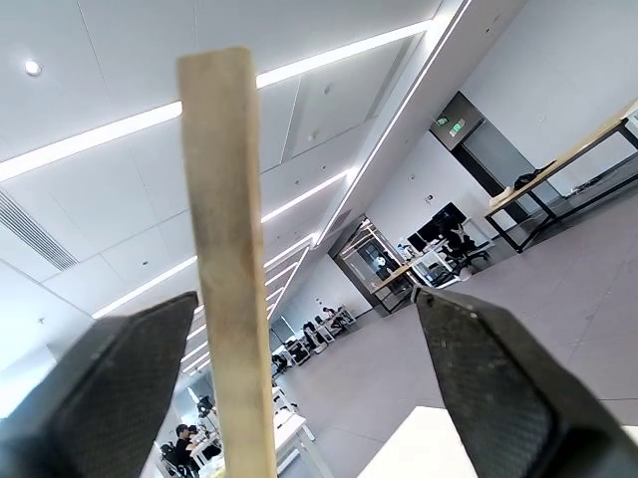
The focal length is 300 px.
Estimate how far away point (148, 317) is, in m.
0.070
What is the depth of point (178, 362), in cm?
8.4
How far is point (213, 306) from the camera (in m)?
0.091
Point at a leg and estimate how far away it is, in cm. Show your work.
Position in the image: (230, 259)
Edges: (198, 266), (262, 261)
Apparent size = √((262 − 198)² + (266 − 261)²) = 64 px
True size ≈ 1.9 cm
Depth = focal length × true size ÷ apparent size = 300 × 1.9 ÷ 64 = 8.9 cm
